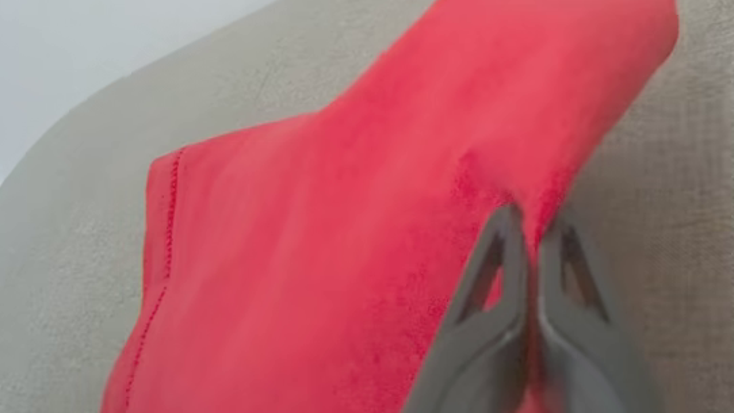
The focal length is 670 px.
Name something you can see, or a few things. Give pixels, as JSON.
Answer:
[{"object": "red cloth", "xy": [328, 264]}]

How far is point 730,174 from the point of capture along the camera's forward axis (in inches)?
6.12

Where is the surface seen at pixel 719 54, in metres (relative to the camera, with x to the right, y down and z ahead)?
(0.102, -0.046, 0.179)

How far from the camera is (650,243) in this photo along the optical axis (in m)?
0.162

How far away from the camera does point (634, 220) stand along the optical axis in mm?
170

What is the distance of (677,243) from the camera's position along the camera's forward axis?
0.511ft

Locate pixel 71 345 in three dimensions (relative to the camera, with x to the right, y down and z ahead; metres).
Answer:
(-0.141, 0.069, 0.379)

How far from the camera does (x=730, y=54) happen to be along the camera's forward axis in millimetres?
177

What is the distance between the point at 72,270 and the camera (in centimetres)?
43.7

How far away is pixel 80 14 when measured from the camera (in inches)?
32.03

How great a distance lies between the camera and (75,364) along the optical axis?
1.192 ft
